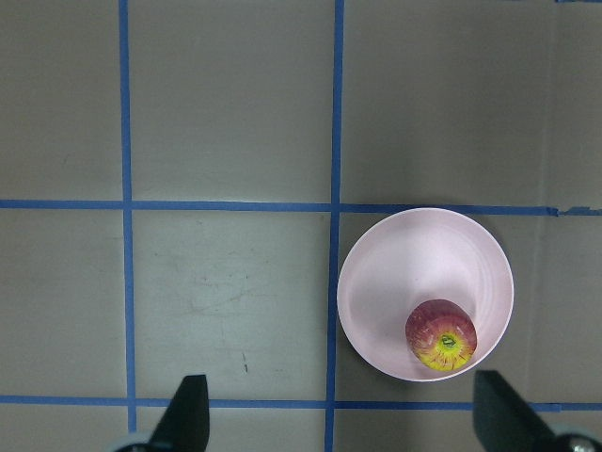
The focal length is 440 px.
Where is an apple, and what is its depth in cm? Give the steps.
Pixel: (439, 330)
Endpoints: (418, 358), (464, 311)
Apparent span = √((464 - 418)² + (358 - 311)²) = 66 px
Real span ≈ 7.1 cm
Distance from the camera = focal length × real span / apparent span = 440 × 7.1 / 66 = 47.3 cm
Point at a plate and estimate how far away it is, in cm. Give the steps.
Pixel: (427, 253)
Endpoints: (338, 294), (513, 294)
Apparent span = 513 - 338 = 175 px
Real span ≈ 19.8 cm
Distance from the camera = focal length × real span / apparent span = 440 × 19.8 / 175 = 49.8 cm
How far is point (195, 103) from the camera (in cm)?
49.5
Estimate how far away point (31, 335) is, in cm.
52.1
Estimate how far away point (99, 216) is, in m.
0.507
